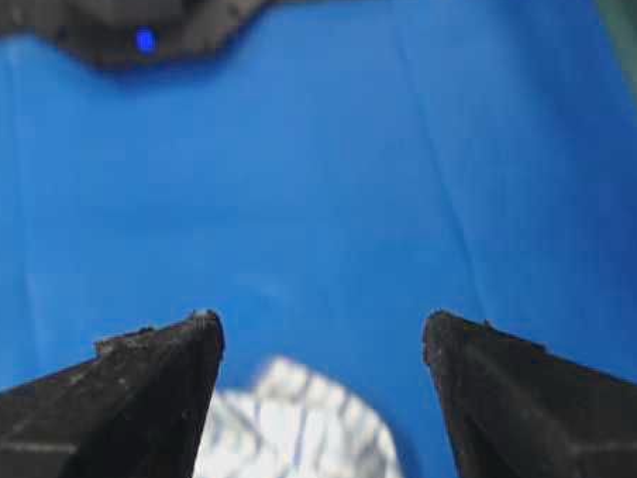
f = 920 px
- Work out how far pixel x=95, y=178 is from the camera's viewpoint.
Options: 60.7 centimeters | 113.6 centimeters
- 60.7 centimeters
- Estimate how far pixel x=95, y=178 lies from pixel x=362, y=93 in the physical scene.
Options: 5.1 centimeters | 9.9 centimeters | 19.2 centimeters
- 19.2 centimeters
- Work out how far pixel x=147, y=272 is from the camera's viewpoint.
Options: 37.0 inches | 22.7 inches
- 22.7 inches
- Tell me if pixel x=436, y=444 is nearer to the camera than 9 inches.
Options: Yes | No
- No
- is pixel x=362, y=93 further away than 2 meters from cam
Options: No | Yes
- No
